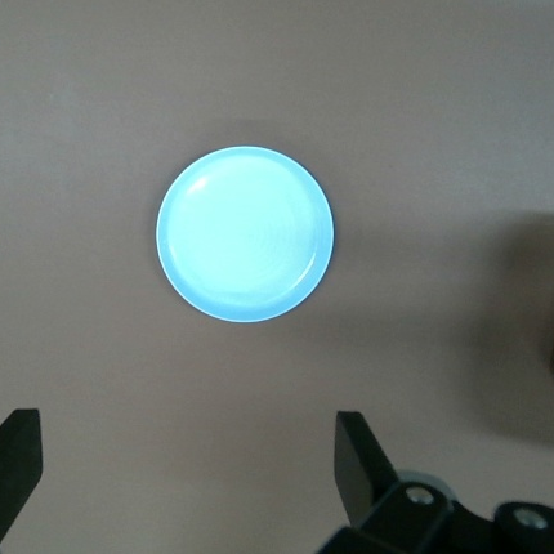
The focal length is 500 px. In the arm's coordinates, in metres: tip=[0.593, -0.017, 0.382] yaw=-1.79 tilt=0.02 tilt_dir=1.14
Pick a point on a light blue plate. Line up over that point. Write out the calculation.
Light blue plate: at (245, 218)
Where the gripper would land: (218, 278)
Offset right in the image ≈ 0.031 m
Offset up in the image ≈ 0.064 m
Image right, in the arm's axes = (cos(yaw), sin(yaw)) = (cos(-1.79), sin(-1.79)) = (-0.217, -0.976)
Image up, in the arm's axes = (-sin(yaw), cos(yaw)) = (0.976, -0.217)
Move = offset right * image right + offset up * image up = 0.031 * (-0.217, -0.976) + 0.064 * (0.976, -0.217) = (0.056, -0.044) m
New position = tip + move = (0.593, -0.017) + (0.056, -0.044) = (0.649, -0.061) m
Length of the move = sqrt(0.056^2 + (-0.044)^2) = 0.071 m
Lined up to begin with (within 0.02 m)? 0.071 >= 0.02, so no
